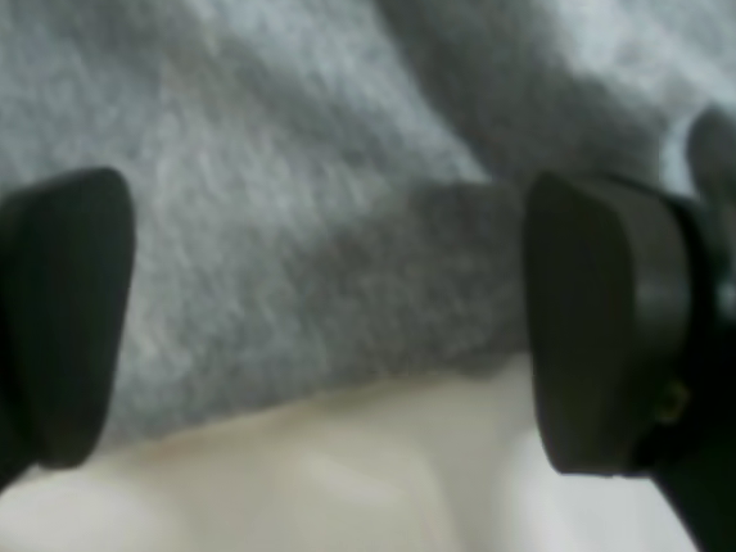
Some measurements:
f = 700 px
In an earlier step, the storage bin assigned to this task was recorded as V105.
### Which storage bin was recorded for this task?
The recorded storage bin was V105.

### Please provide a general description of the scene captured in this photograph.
The image is a blurry close view of soft grey fabric with folds and shadows, lying above a pale, cream-white surface. Two dark gripper fingers are visible, one at the left edge and one at the right.

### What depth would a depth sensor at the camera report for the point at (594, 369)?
That's 81 millimetres.

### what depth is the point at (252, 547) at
Approximately 121 millimetres.

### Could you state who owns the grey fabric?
The photo cannot show that.

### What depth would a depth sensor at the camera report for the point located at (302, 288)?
Estimated at 125 millimetres.

